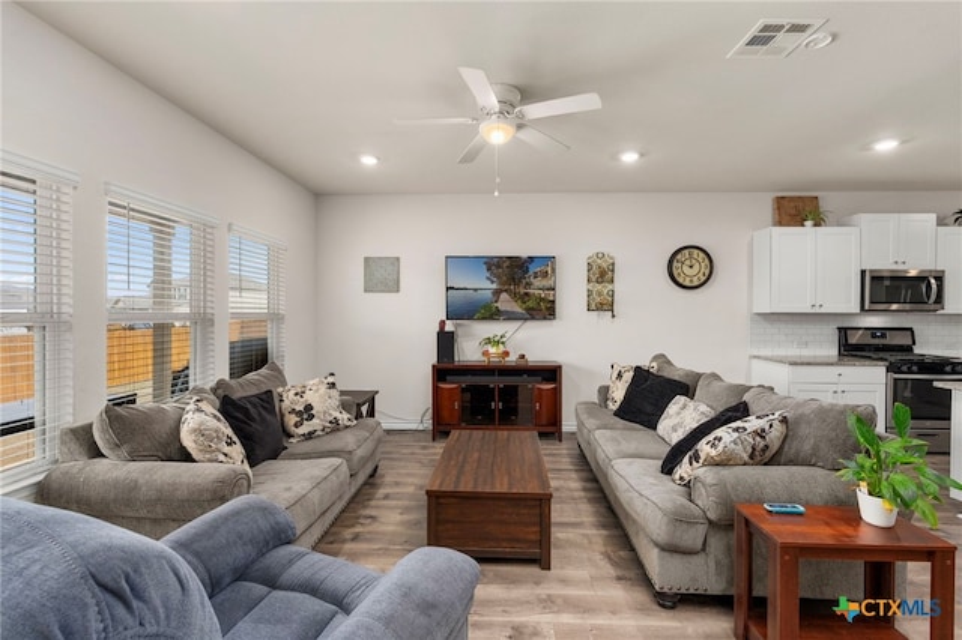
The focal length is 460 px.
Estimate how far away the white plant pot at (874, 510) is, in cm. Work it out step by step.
Edges: (855, 490), (897, 515)
True span ≈ 18.1 cm
Span in the image = √((897 - 855)² + (515 - 490)²) = 49 px
Depth = focal length × true span / span in the image = 460 × 18.1 / 49 = 169.9 cm
